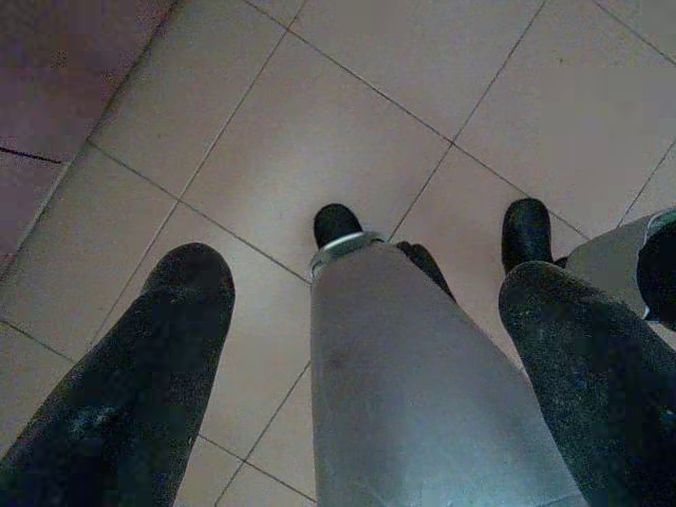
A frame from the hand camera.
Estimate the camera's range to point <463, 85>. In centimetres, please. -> 61.0 cm.
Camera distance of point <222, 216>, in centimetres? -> 62.6 cm.
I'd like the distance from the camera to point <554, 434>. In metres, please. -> 0.083 m.
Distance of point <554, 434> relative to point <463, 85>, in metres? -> 0.610 m.
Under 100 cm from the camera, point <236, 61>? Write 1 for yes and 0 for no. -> 1
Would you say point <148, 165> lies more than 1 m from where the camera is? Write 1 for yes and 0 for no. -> 0
